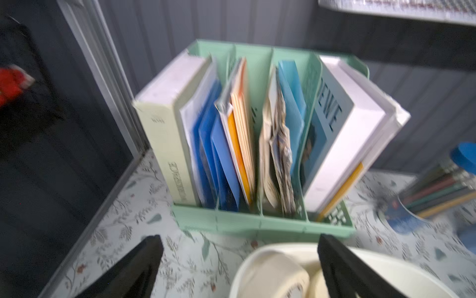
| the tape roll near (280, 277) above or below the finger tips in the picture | below |
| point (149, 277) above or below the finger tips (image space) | below |
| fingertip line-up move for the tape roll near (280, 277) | right: 2.3 inches / down: 6.5 inches |
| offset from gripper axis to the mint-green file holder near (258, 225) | right: 1.5 inches / down: 6.6 inches |
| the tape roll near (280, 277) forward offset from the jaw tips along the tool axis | 2.7 inches |
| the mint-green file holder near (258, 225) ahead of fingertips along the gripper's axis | 6.0 inches |
